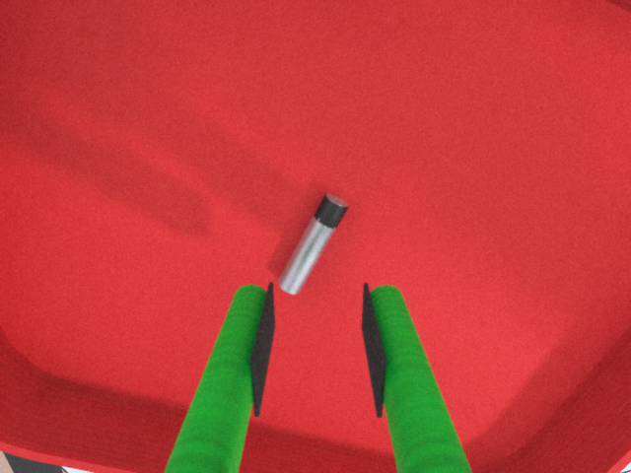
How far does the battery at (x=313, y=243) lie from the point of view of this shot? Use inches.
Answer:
The estimated depth of the battery at (x=313, y=243) from the camera is 5.9 in.
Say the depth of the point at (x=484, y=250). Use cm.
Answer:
From where the picture was taken, the point at (x=484, y=250) is about 16.5 cm away.
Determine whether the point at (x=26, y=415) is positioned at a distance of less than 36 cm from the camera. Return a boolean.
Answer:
true
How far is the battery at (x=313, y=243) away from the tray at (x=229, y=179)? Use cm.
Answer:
The distance of the battery at (x=313, y=243) from the tray at (x=229, y=179) is about 4.1 cm.
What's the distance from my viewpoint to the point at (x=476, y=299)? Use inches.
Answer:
The point at (x=476, y=299) sits 6.9 in from the camera.
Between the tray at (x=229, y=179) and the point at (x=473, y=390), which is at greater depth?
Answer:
Measured from the camera, the farther of the tray at (x=229, y=179) and the point at (x=473, y=390) is the point at (x=473, y=390).
